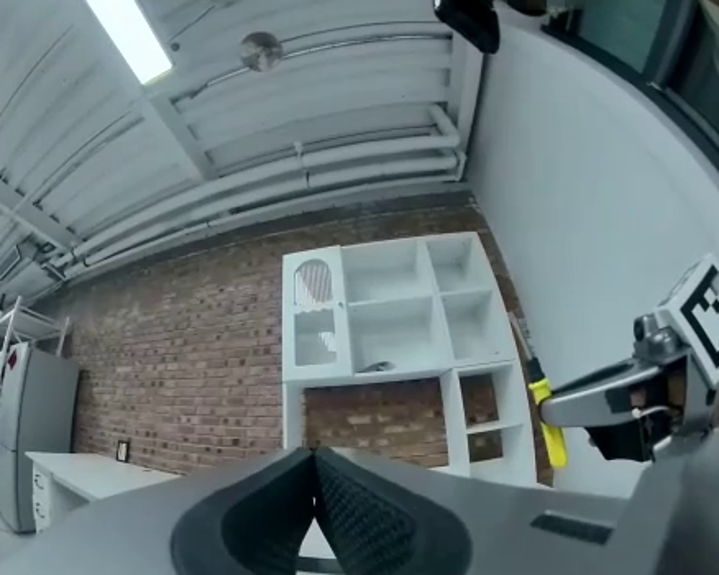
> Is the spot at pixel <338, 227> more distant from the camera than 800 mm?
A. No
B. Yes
B. Yes
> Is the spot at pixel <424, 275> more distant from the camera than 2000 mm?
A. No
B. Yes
A. No
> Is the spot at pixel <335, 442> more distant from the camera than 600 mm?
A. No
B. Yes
B. Yes
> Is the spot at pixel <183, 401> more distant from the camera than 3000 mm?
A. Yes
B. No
B. No
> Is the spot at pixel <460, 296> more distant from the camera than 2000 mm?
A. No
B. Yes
A. No
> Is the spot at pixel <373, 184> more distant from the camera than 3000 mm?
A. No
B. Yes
A. No
